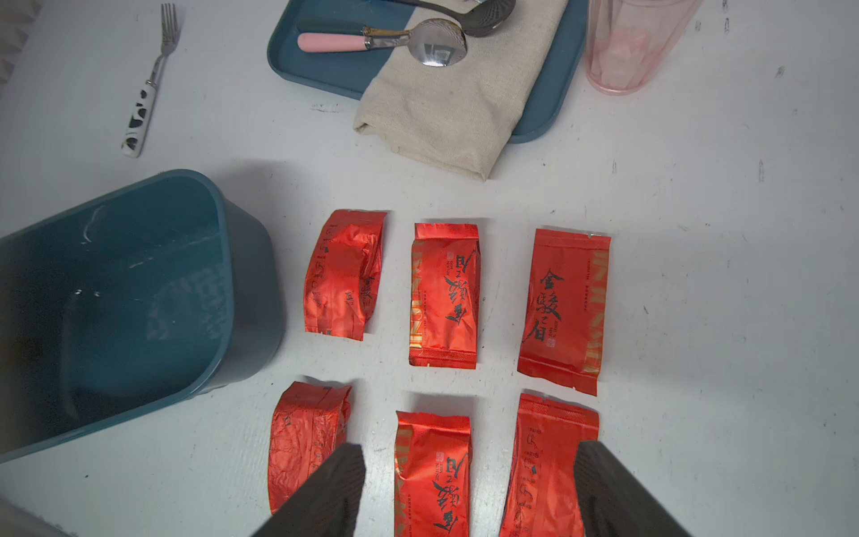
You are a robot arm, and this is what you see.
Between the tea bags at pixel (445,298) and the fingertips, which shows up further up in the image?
the tea bags at pixel (445,298)
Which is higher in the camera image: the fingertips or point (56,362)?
point (56,362)
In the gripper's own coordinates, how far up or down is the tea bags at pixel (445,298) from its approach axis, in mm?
down: 26
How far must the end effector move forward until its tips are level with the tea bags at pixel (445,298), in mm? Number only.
134
